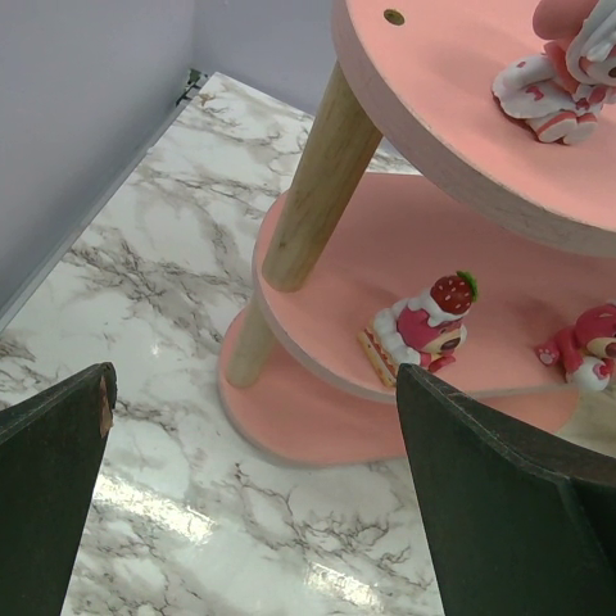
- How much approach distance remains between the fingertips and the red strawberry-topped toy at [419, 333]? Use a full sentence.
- In the gripper's forward direction, the gap from the tips to the red strawberry-topped toy at [419, 333] measures 3.2 inches.
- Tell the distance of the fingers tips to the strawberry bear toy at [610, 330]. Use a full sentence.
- The strawberry bear toy at [610, 330] is located 9.9 inches from the end effector's fingertips.
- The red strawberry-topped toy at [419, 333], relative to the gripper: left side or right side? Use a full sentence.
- Relative to the end effector, the red strawberry-topped toy at [419, 333] falls on the right.
